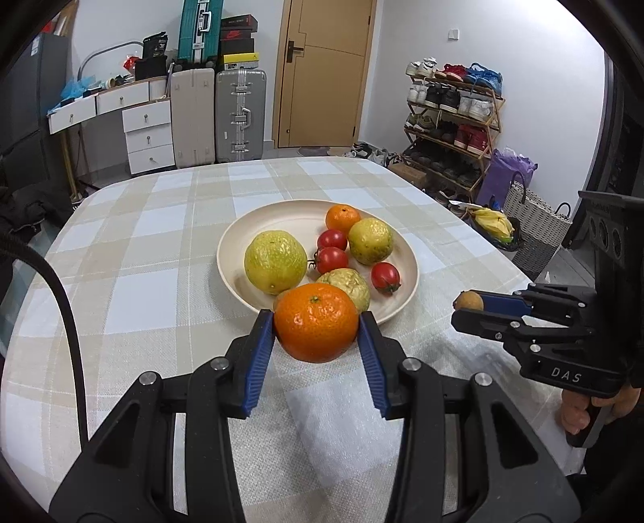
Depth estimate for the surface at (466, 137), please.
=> About 4.6 feet from the camera.
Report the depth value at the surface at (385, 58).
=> Looks like 6.8 feet.
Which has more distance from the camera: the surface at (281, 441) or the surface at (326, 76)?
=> Probably the surface at (326, 76).
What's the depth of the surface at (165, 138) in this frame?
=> Close to 5.1 feet.
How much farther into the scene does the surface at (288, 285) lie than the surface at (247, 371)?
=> Around 0.5 feet, I think.
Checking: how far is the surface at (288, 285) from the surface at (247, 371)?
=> Straight line: 0.5 feet.
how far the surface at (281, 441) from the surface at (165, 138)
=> Best guess: 6.9 feet.
